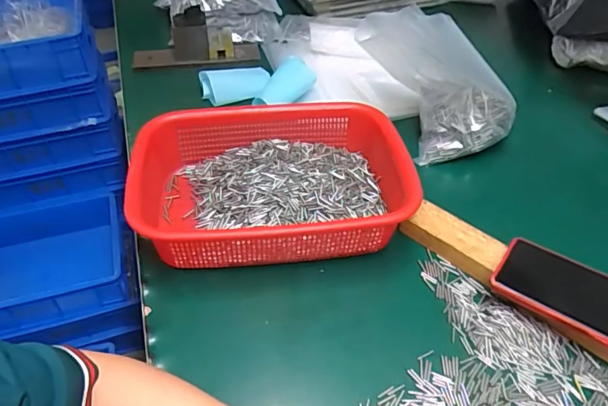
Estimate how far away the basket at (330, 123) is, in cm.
51.1
